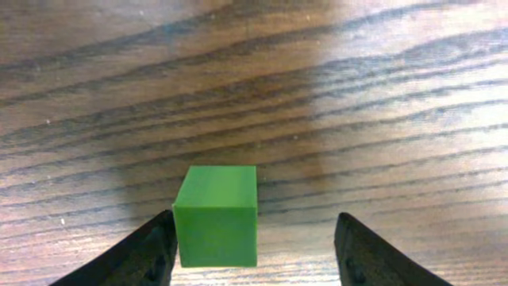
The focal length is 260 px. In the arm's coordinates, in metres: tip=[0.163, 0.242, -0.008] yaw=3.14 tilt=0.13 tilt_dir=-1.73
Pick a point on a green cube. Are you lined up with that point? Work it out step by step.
Green cube: pixel (216, 216)
Going straight down, the gripper lands at: (253, 225)
Gap right in the image ≈ -0.012 m
Gap up in the image ≈ 0.016 m
Image right, in the arm's axes = (cos(yaw), sin(yaw)) = (cos(3.14), sin(3.14)) = (-1.000, 0.002)
Image up, in the arm's axes = (-sin(yaw), cos(yaw)) = (-0.002, -1.000)
Move = gap right * image right + gap up * image up = -0.012 * (-1.000, 0.002) + 0.016 * (-0.002, -1.000) = (0.012, -0.016) m
Target = tip + move = (0.163, 0.242) + (0.012, -0.016) = (0.175, 0.226) m
Length of the move = sqrt(0.012^2 + (-0.016)^2) = 0.02000 m
Lined up (within 0.02 m)? 0.02000 >= 0.02, so no
